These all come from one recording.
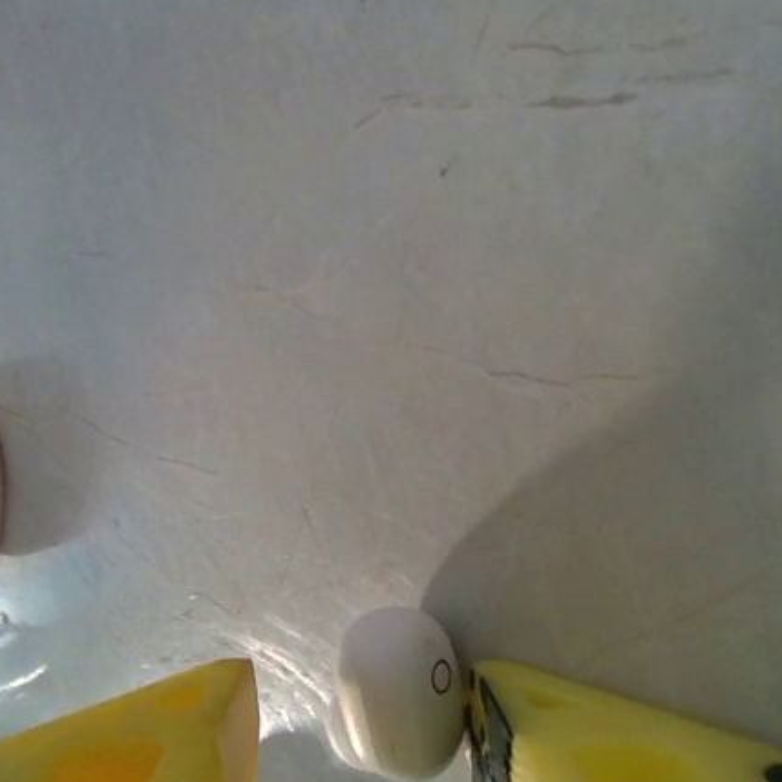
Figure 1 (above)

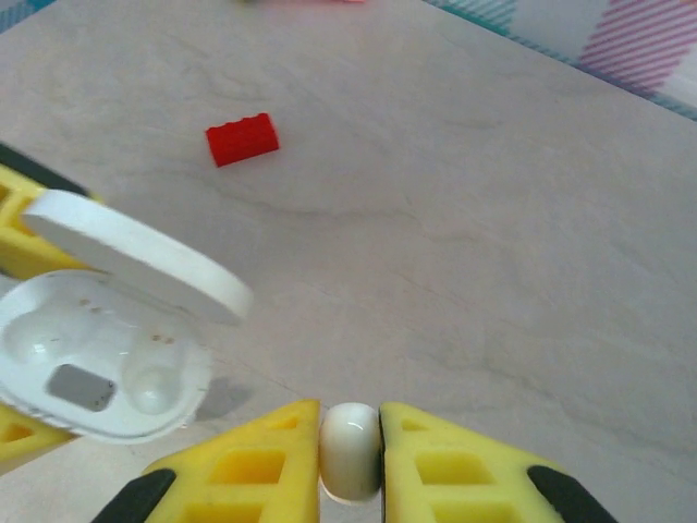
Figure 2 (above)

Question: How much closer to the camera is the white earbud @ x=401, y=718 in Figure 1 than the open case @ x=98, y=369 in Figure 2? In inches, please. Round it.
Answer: 1 inch

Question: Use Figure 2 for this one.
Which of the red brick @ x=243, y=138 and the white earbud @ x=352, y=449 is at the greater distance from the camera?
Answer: The red brick

